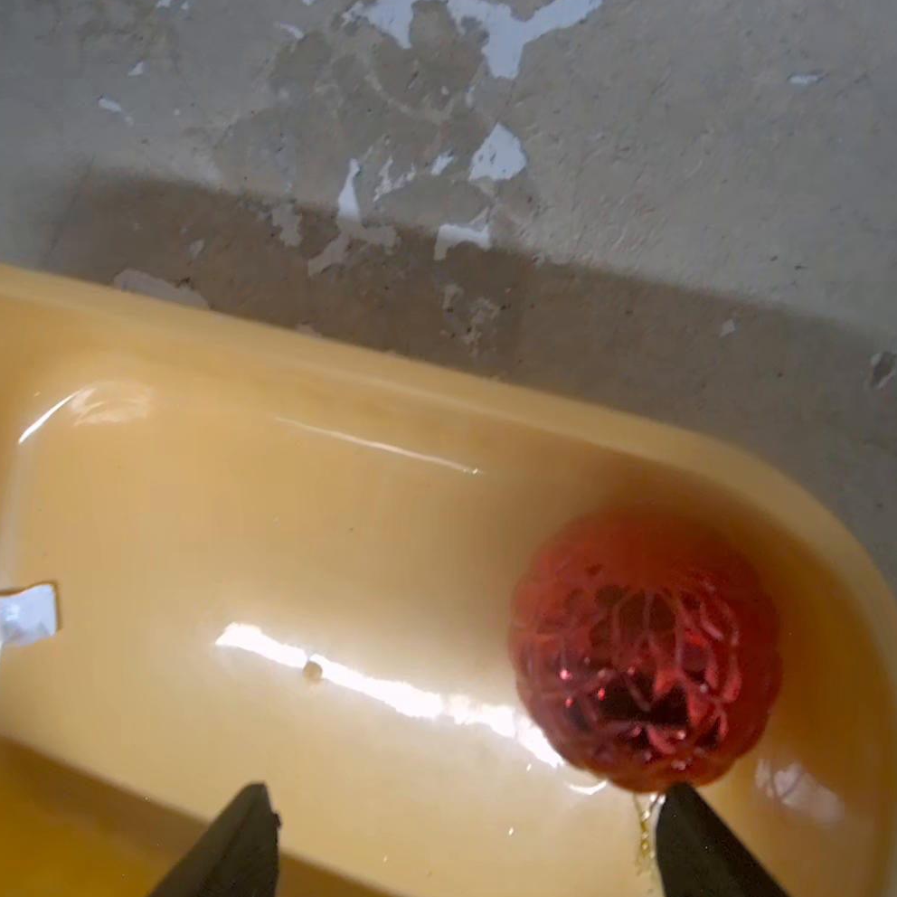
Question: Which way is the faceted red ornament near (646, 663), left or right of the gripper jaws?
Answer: Right.

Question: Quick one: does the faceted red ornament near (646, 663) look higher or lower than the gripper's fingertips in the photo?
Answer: Higher.

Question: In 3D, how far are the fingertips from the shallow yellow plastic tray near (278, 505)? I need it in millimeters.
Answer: Around 106 mm.

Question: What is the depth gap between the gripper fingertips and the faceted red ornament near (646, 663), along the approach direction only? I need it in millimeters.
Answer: Around 23 mm.

